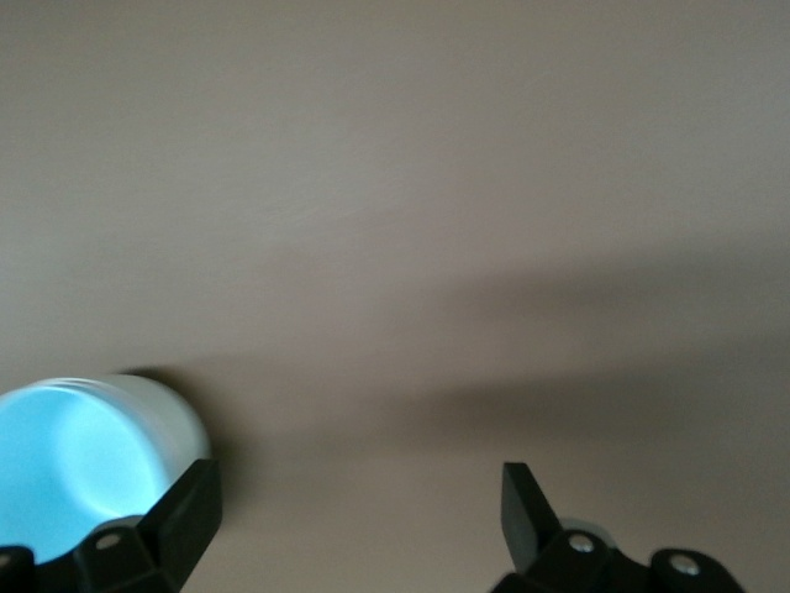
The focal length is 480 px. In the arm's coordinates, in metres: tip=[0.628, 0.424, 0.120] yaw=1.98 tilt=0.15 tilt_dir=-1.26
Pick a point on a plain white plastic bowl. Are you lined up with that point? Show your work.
Plain white plastic bowl: pixel (94, 450)
Spot straight below the gripper: (409, 377)
Error right in the picture ≈ -0.203 m
Error up in the picture ≈ -0.050 m
Picture right, in the arm's axes = (cos(yaw), sin(yaw)) = (cos(1.98), sin(1.98)) = (-0.398, 0.917)
Picture up, in the arm's axes = (-sin(yaw), cos(yaw)) = (-0.917, -0.398)
Move = error right × picture right + error up × picture up = -0.203 × (-0.398, 0.917) + (-0.050) × (-0.917, -0.398) = (0.127, -0.166) m
Goal = tip + move = (0.628, 0.424) + (0.127, -0.166) = (0.755, 0.258) m
Length of the move = √(0.127² + (-0.166)²) = 0.209 m
Lined up (within 0.02 m)? 0.209 ≥ 0.02, so no
